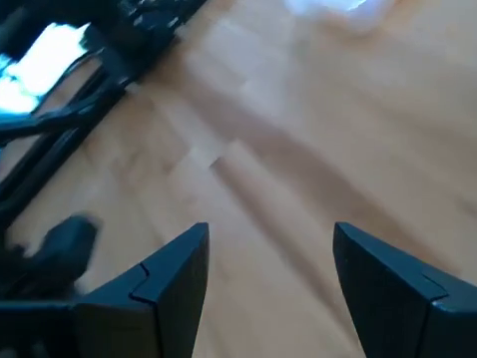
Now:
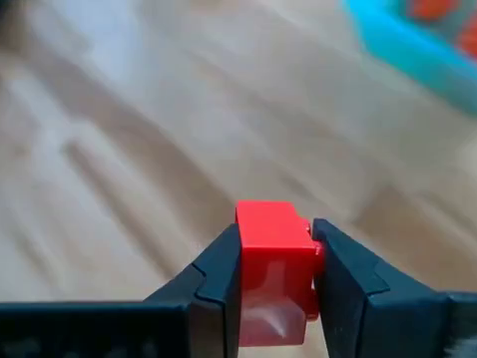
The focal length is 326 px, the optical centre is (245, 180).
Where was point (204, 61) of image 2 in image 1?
[360, 92]
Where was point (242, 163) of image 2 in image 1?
[405, 183]
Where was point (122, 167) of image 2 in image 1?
[270, 183]
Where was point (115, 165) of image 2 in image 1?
[263, 181]
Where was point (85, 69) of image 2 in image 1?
[237, 99]
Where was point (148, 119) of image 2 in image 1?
[300, 141]
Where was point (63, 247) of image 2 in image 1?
hidden
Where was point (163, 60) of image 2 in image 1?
[317, 91]
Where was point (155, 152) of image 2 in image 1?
[306, 170]
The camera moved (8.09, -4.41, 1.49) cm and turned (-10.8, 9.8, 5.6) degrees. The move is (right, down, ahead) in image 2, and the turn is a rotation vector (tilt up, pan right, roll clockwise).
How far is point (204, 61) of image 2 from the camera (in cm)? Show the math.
Same point in image 1: (360, 92)
Lens distortion: small
Corrected for the turn = (360, 92) rotated by (10.8, -9.8, -5.6) degrees = (294, 18)
Shift in x = 294 − 204 = 90 px
Pixels from centre = 294 − 245 = 49 px
Depth = (focal length × move right − pixels from centre × move ahead) / shift = (326 × 8.09 − 49 × 1.49) / 90 = (2637.34 − 73.01) / 90 = 2564.33 / 90 = 28.5 cm
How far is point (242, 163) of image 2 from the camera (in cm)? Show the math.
Same point in image 1: (405, 183)
Lens distortion: small
Corrected for the turn = (405, 183) rotated by (10.8, -9.8, -5.6) degrees = (340, 110)
Shift in x = 340 − 242 = 98 px
Pixels from centre = 340 − 245 = 95 px
Depth = (focal length × move right − pixels from centre × move ahead) / shift = (326 × 8.09 − 95 × 1.49) / 98 = (2637.34 − 141.55) / 98 = 2495.79 / 98 = 25.5 cm
